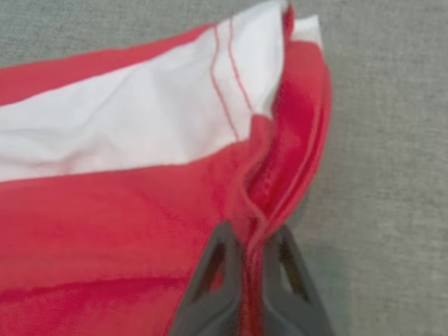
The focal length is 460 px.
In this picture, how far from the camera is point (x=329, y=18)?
approx. 6.5 in
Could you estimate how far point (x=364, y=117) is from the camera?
approx. 5.7 in
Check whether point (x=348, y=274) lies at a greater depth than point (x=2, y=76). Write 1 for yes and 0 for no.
0
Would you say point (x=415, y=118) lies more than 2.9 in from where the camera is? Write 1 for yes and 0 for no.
1
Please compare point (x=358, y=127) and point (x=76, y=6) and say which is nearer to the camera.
point (x=358, y=127)
